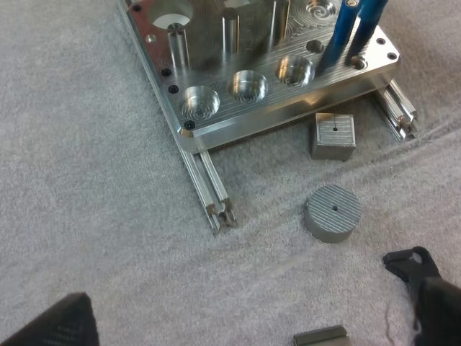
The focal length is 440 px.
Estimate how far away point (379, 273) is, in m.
0.411
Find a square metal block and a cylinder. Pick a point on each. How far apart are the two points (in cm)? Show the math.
Square metal block: at (333, 131), depth ≈ 44.7 cm
Cylinder: at (176, 32), depth ≈ 40.6 cm
Offset in the image plane ≈ 17.6 cm
Depth offset = 44.7 - 40.6 = 4.1 cm
Total distance = sqrt(offset in the image plane^2 + depth offset^2) = sqrt(17.6^2 + 4.1^2) = 18.1 cm
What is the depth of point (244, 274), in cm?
40.8
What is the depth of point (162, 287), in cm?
40.1
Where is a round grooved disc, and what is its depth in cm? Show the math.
Pixel: (333, 212)
Edge pixels: (319, 239), (344, 190)
Size in the image = sqrt((344 - 319)^2 + (239 - 190)^2) = 55 px
Actual size ≈ 5.2 cm
Depth = focal length * actual size / size in the image = 440 * 5.2 / 55 = 41.6 cm
